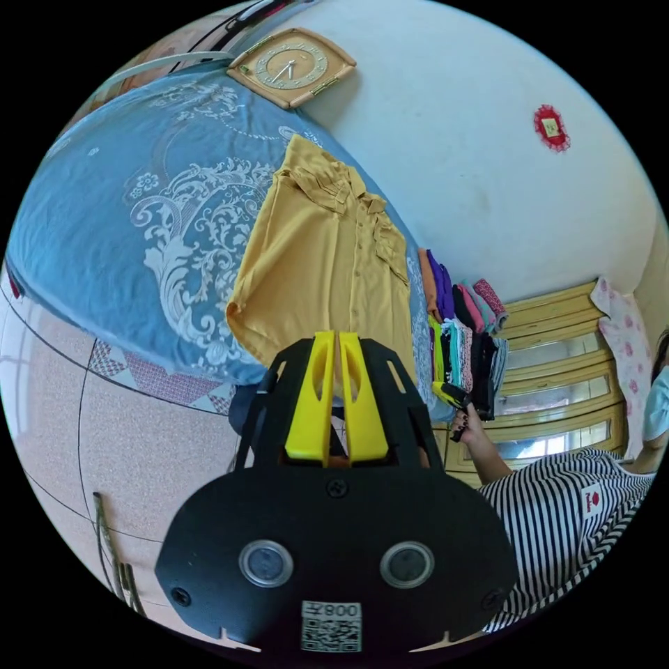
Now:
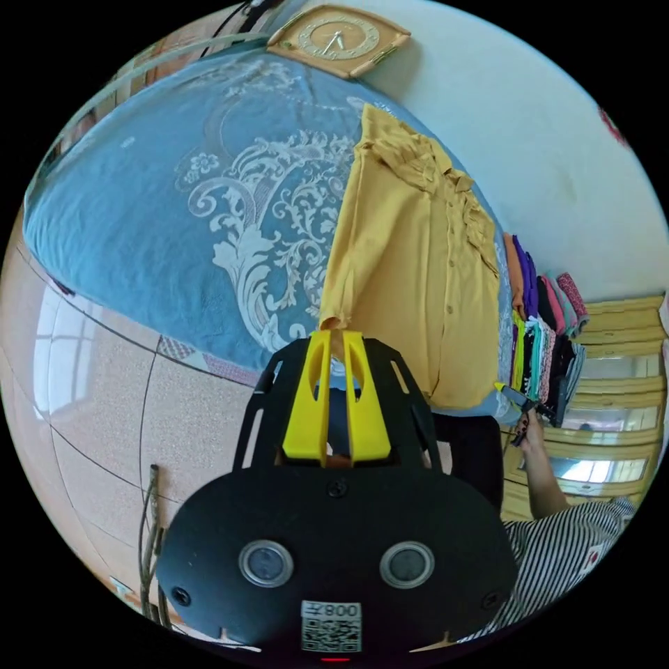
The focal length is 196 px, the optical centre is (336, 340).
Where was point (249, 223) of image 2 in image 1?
[175, 234]
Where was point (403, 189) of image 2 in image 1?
[312, 210]
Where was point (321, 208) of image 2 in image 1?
[235, 225]
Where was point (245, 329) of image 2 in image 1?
[165, 319]
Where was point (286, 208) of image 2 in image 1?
[206, 223]
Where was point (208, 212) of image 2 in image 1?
[145, 224]
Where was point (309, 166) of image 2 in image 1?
[230, 190]
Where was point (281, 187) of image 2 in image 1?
[204, 206]
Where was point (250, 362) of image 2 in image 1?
[168, 350]
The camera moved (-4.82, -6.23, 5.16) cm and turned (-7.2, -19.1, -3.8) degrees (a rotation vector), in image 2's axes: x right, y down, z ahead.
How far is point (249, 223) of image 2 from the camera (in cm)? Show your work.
Match in image 1: (175, 234)
Lens distortion: too large to triangulate
Depth by eye: about 22.6 cm
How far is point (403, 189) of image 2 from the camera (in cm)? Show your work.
Match in image 1: (312, 210)
Lens distortion: too large to triangulate
Depth by eye: about 38.2 cm
